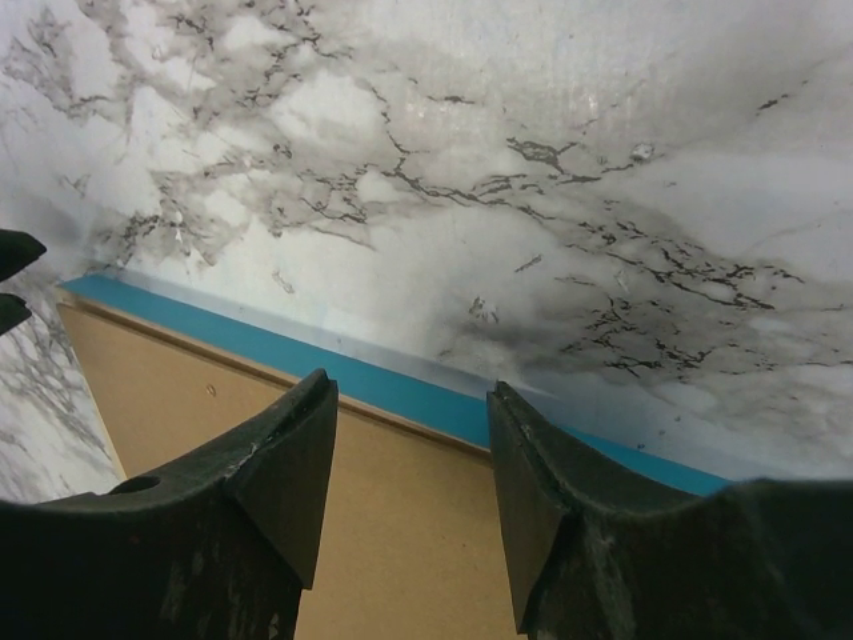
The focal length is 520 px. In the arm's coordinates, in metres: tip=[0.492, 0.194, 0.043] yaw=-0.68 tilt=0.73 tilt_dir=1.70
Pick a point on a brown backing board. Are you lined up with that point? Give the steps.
Brown backing board: at (409, 567)
Where the gripper would land if it went straight down: (453, 360)
Error right in the picture ≈ -0.008 m
Error up in the picture ≈ -0.080 m
Picture right, in the arm's axes = (cos(yaw), sin(yaw)) = (cos(-0.68), sin(-0.68)) = (0.778, -0.629)
Picture up, in the arm's axes = (-sin(yaw), cos(yaw)) = (0.629, 0.778)
Move = error right × picture right + error up × picture up = -0.008 × (0.778, -0.629) + (-0.080) × (0.629, 0.778) = (-0.057, -0.057) m
Goal = tip + move = (0.492, 0.194) + (-0.057, -0.057) = (0.435, 0.137) m
Distance to move = √((-0.057)² + (-0.057)²) = 0.081 m
Lined up (within 0.02 m)? 0.081 ≥ 0.02, so no
